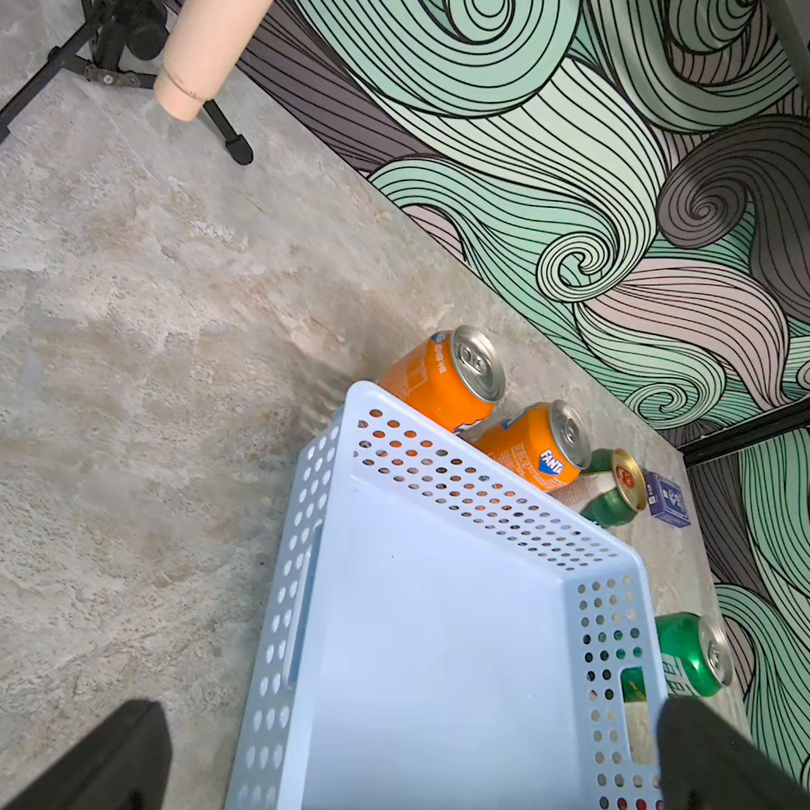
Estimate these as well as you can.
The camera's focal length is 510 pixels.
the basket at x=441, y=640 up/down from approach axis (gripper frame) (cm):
21.2 down
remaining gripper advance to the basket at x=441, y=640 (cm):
21.2
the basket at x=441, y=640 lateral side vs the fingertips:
right
